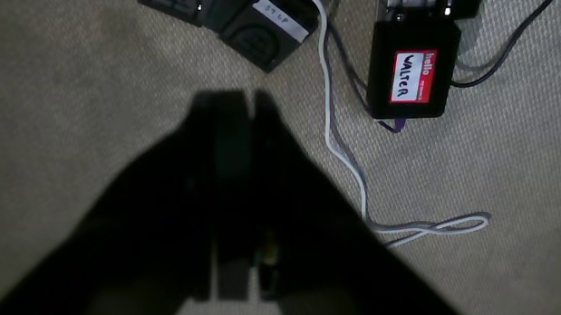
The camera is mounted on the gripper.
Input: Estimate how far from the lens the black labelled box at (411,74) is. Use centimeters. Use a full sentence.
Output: The range from the camera to the black labelled box at (411,74) is 67.2 cm.
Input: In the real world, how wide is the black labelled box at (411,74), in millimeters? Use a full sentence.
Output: The black labelled box at (411,74) has a width of 108 mm.
